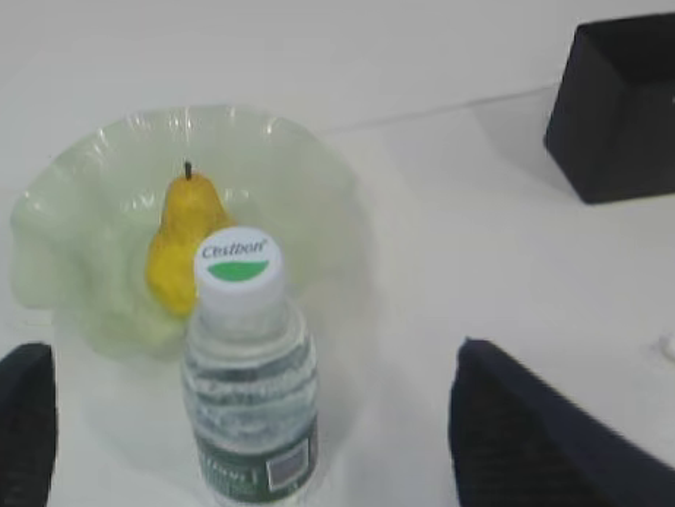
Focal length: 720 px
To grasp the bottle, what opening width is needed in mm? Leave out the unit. 54
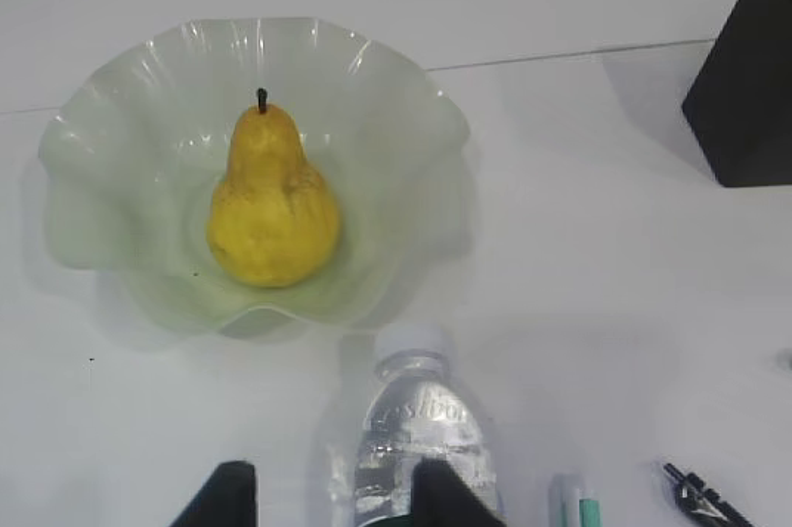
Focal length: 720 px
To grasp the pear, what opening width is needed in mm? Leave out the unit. 59
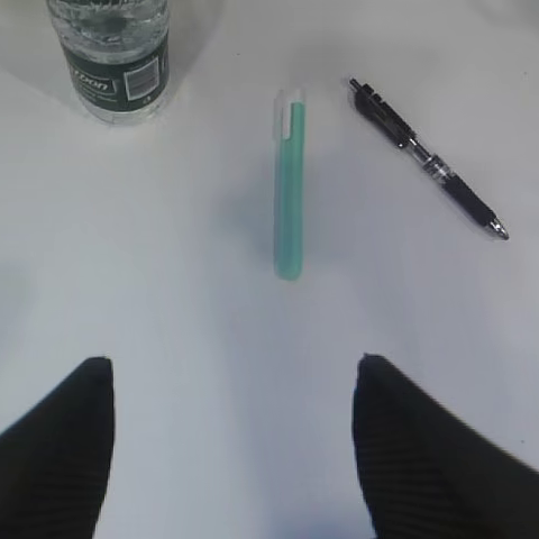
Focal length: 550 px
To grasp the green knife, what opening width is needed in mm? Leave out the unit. 19
